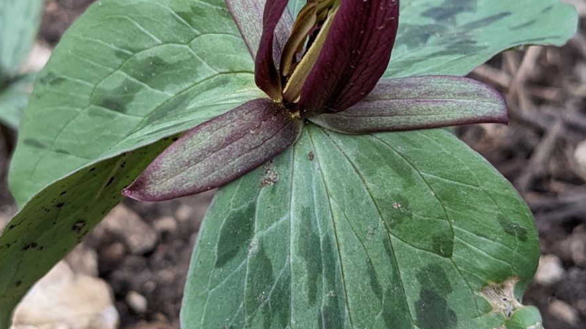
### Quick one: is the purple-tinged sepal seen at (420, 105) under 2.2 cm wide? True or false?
true

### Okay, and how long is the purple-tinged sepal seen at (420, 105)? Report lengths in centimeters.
~3.5 cm

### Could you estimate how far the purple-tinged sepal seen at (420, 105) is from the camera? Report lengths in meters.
~0.205 m

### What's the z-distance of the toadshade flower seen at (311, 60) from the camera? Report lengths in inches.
~8.0 in

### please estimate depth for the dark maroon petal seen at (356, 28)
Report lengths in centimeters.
~19.1 cm

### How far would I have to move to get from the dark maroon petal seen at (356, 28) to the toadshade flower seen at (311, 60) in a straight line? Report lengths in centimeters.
~1.6 cm

